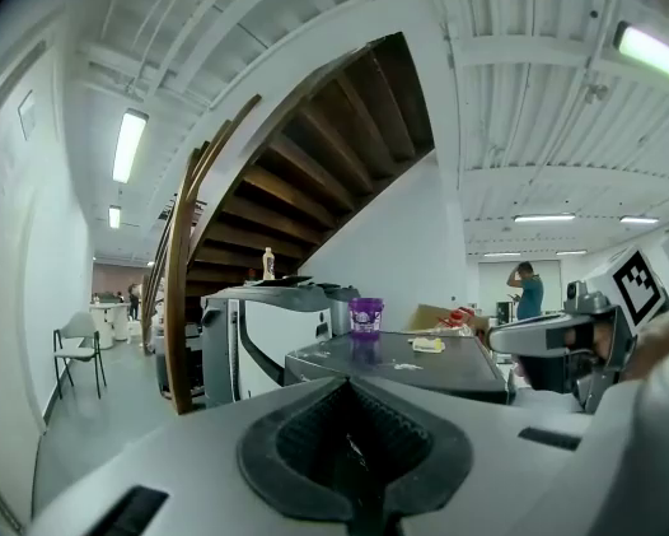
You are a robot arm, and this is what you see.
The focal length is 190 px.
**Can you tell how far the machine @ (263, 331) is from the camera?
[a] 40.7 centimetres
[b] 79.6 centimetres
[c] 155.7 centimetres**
b

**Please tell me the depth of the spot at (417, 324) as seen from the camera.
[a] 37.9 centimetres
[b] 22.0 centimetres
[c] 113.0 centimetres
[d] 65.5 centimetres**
c

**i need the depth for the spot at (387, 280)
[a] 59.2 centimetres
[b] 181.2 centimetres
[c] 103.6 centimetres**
b

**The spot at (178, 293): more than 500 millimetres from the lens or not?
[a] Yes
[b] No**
a

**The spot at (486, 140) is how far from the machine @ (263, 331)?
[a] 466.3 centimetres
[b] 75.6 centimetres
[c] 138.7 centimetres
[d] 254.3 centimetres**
d

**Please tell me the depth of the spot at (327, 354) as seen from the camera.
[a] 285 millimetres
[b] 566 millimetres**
b

